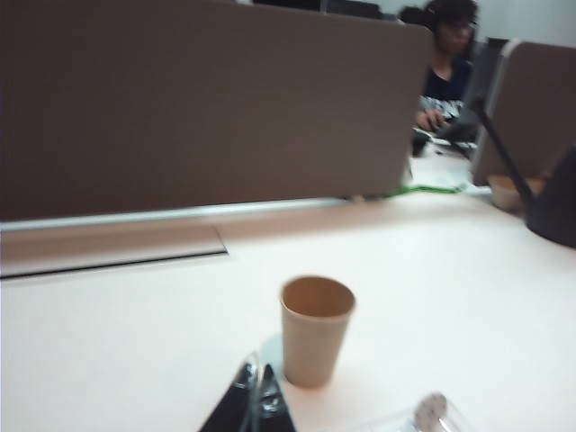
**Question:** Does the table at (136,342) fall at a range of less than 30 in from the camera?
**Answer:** yes

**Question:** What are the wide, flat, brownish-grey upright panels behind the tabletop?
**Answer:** Desk dividers

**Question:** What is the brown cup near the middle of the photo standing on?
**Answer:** A white table

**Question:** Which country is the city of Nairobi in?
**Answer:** Nairobi is in Kenya.

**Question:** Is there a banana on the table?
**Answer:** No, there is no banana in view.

